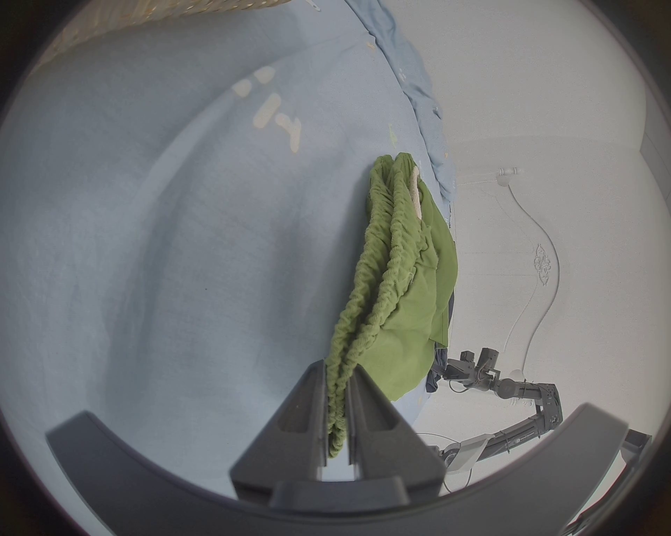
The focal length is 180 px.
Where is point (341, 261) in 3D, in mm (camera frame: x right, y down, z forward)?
(5, -4, 125)

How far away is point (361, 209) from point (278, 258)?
9.1 cm

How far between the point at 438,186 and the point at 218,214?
835 millimetres

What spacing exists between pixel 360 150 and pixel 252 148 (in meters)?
0.11

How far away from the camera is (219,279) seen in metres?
0.06

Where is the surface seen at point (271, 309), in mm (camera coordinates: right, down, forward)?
(-30, 19, 82)

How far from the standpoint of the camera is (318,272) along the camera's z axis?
107 millimetres

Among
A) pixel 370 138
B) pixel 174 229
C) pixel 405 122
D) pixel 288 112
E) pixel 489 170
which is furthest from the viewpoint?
pixel 489 170

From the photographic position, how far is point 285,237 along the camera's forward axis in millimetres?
87

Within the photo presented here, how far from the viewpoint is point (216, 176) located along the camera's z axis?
0.190 feet

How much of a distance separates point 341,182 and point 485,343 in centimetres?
104.3

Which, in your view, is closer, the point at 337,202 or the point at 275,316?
the point at 275,316

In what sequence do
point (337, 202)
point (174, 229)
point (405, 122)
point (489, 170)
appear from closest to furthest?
point (174, 229) → point (337, 202) → point (405, 122) → point (489, 170)

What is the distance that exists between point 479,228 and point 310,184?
121.0cm

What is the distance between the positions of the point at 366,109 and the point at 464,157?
1646 millimetres

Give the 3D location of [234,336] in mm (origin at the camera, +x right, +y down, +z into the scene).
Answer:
(-41, 28, 67)

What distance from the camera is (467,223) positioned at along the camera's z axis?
0.96m

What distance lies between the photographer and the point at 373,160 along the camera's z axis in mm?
167

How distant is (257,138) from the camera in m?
0.07

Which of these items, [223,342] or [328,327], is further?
[328,327]

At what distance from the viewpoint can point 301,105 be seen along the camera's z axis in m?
0.09

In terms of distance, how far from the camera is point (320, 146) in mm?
104
